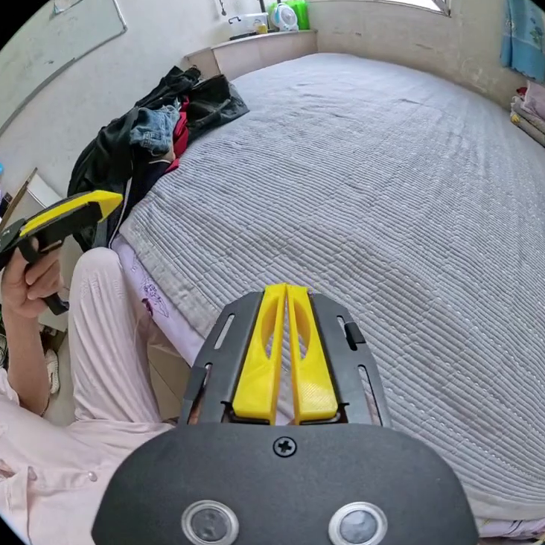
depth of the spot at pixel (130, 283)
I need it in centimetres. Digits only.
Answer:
35.2
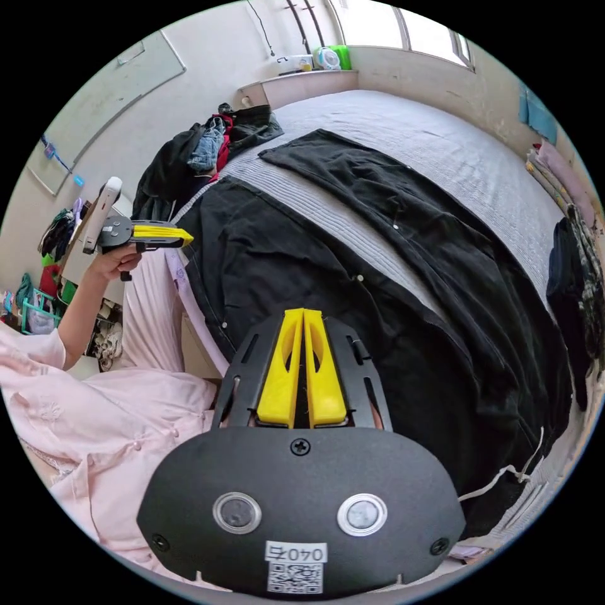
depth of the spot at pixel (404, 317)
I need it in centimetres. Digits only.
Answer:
20.1
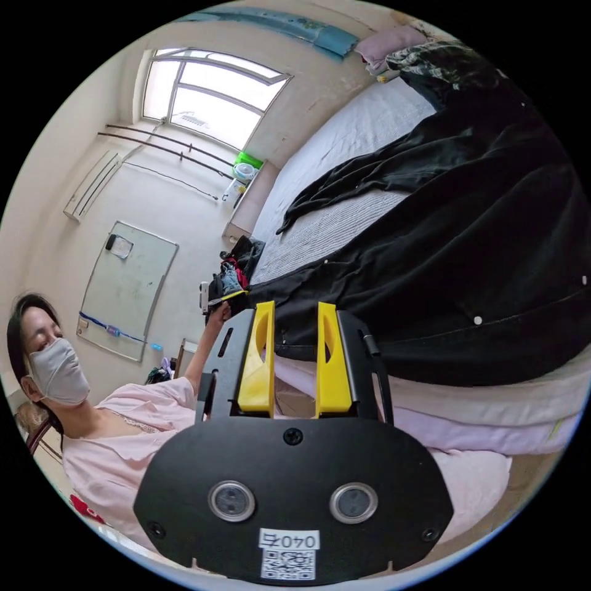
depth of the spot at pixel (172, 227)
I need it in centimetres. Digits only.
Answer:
143.2
